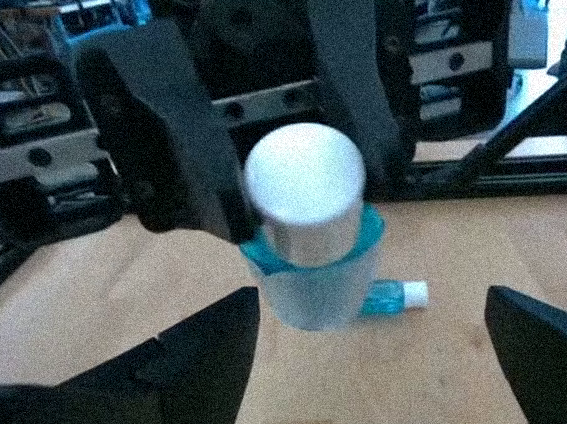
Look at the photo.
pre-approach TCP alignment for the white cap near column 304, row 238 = left: 0.6 inches, up: 1.1 inches
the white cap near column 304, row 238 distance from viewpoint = 3.0 inches
